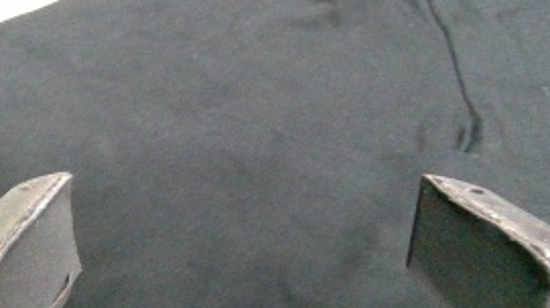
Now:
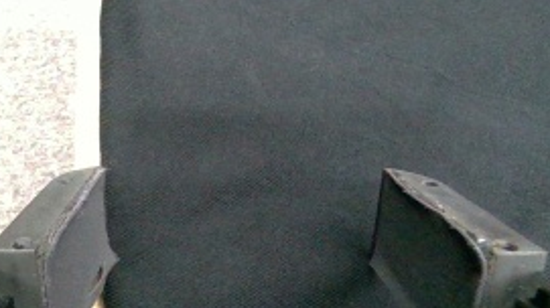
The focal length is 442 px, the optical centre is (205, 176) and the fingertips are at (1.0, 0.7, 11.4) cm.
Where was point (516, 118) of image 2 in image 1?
[346, 165]
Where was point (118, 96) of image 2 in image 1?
out of view
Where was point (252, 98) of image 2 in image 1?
[104, 170]
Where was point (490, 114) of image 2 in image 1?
[323, 164]
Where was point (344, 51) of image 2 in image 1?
[192, 117]
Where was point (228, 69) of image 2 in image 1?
[81, 144]
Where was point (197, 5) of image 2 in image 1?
[52, 85]
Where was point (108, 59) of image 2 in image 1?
out of view
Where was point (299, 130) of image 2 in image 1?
[149, 196]
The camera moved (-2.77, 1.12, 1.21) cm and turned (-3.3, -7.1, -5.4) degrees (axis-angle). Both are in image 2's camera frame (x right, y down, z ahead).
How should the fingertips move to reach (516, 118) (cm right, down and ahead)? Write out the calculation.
Match in image 1: (346, 165)
Lens distortion: small
Without the rotation = (346, 165) rotated by (3.3, 7.1, 5.4) degrees = (411, 155)
Shift in x = 411 - 516 = -105 px
Pixels from centre = 411 - 205 = 206 px
Depth = (focal length · move right - pixels from centre · move ahead) / shift = (442 · (-2.77) - 206 · 1.21) / (-105) = (-1224.34 - 249.26) / (-105) = -1473.6 / (-105) = 14.0 cm
Right of the camera ≈ 10.0 cm
Down from the camera ≈ -1.9 cm
From the fingertips = (right, down, depth) - fingertips = (10.0, -1.9, 14.0) - (1.0, 0.7, 11.4) = (9.0, -2.6, 2.6) cm
Between the fingers? no
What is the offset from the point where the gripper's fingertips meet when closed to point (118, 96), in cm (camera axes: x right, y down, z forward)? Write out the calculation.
Match in image 1: out of view, so can't triangulate
Depth by eye ≈ 12.9 cm
Right of the camera = (x - centre x) · depth / focal length = (118 - 205) · 12.9 / 442 = -2.5 cm
Down from the camera = (y - centre y) · depth / focal length = (96 - 176) · 12.9 / 442 = -2.3 cm
From the fingertips = (right, down, depth) - fingertips = (-2.5, -2.3, 12.9) - (1.0, 0.7, 11.4) = (-3.5, -3.0, 1.5) cm
Between the fingers? no
